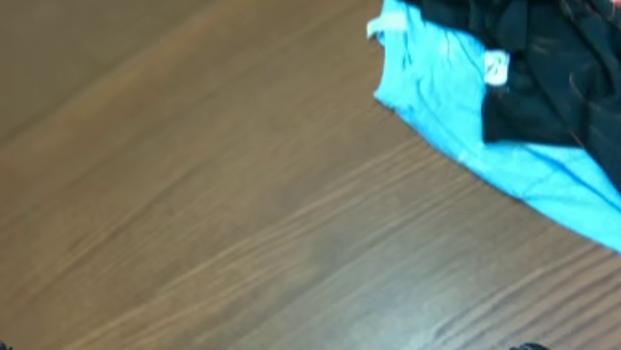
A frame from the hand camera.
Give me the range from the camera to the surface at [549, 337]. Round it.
39 cm
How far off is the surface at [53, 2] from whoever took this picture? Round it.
63 cm
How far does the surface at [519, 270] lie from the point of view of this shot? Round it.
42 cm
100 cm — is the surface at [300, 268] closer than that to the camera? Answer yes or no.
Yes
